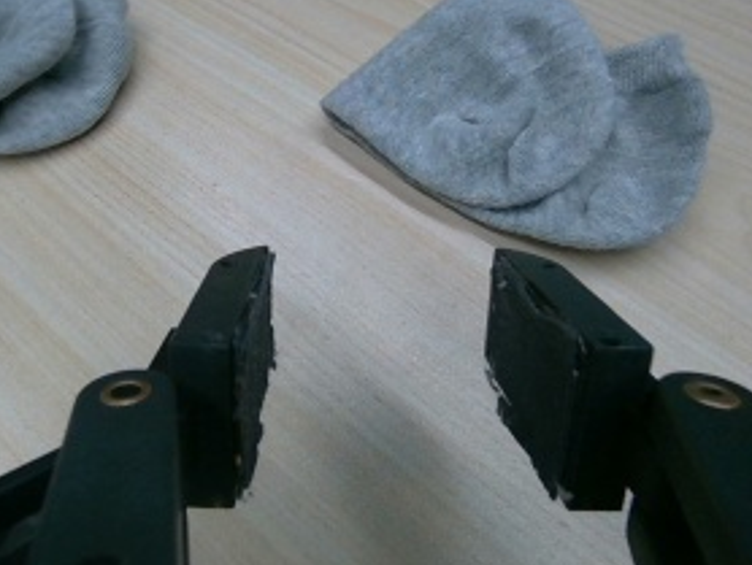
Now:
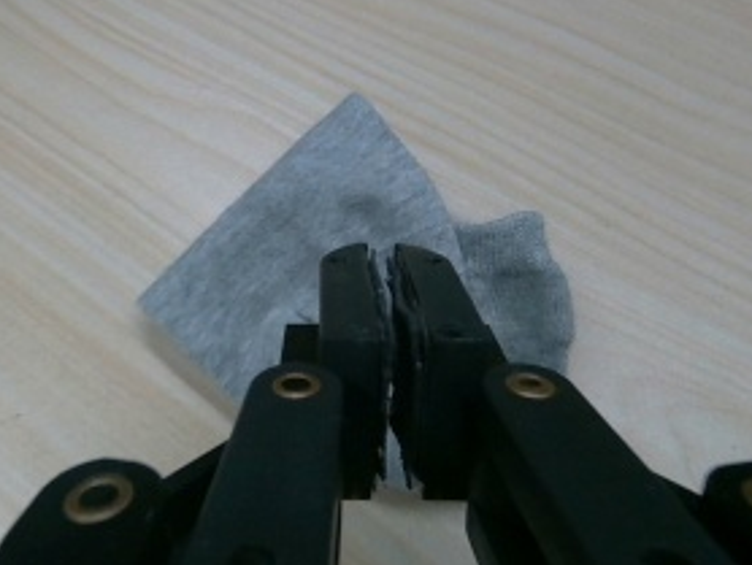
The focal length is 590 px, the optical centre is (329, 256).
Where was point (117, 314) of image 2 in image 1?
[294, 121]
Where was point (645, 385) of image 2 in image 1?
out of view
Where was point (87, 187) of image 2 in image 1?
[260, 33]
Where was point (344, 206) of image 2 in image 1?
[509, 26]
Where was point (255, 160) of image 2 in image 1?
[404, 24]
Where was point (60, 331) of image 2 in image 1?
[246, 129]
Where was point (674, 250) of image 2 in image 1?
out of view
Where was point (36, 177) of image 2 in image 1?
[214, 23]
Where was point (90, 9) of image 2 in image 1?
out of view
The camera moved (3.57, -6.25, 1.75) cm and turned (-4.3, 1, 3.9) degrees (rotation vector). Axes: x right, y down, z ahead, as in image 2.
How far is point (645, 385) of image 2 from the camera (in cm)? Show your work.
In image 1: out of view, so can't triangulate
Estimated depth ≈ 14.4 cm
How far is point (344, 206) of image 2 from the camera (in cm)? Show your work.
In image 1: (509, 26)
Lens distortion: small
Corrected for the turn = (509, 26) rotated by (4.3, -1, -3.9) degrees = (486, -37)
Disparity in y = -37 - 206 = -243 px
Pixels from centre = -37 - 256 = -293 px
Depth = (focal length × move down - pixels from centre × move ahead) / disparity = (590 × (-6.25) - (-293) × 1.75) / (-243) = (-3687.5 - (-512.75)) / (-243) = -3174.75 / (-243) = 13.1 cm
